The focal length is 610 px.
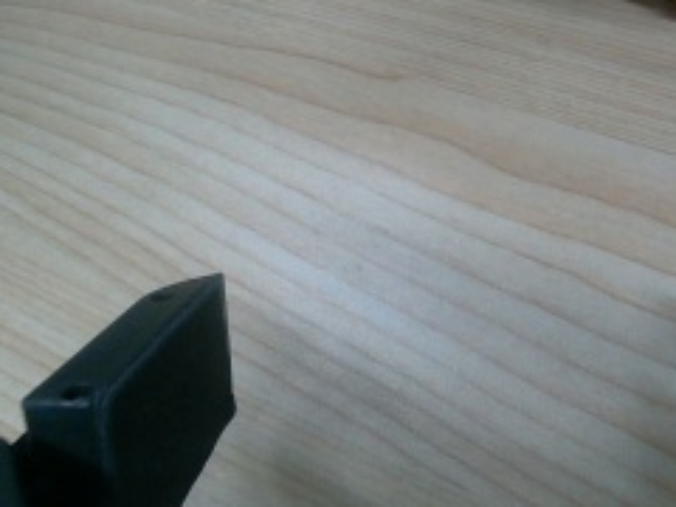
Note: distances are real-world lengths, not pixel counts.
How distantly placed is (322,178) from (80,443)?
0.094 metres

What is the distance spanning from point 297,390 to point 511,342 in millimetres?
42

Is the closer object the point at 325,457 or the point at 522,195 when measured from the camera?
the point at 325,457

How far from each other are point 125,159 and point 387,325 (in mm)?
86

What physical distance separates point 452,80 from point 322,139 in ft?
0.122

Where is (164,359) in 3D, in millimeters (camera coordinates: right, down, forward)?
(-21, 13, 77)

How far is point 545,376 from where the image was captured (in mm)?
109

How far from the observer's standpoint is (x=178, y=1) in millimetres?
202

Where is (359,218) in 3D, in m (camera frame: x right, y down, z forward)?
(0.005, -0.008, 0.139)

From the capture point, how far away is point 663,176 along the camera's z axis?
12.8cm

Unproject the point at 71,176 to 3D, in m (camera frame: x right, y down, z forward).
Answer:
(-0.067, -0.020, 0.166)

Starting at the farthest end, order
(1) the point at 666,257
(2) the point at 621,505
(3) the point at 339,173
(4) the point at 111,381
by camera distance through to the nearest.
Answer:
(3) the point at 339,173 → (1) the point at 666,257 → (2) the point at 621,505 → (4) the point at 111,381

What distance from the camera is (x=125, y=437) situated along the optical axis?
0.068m

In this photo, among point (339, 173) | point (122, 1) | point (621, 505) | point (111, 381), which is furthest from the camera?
point (122, 1)

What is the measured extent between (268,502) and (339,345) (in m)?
0.032

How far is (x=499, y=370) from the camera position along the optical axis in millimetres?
112

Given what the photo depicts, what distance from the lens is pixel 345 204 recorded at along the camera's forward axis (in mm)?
142

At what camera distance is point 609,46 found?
0.154m

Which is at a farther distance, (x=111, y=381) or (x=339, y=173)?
(x=339, y=173)

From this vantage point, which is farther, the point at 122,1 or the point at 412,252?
the point at 122,1

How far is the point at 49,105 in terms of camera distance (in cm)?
18.4

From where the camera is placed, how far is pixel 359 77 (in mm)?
166
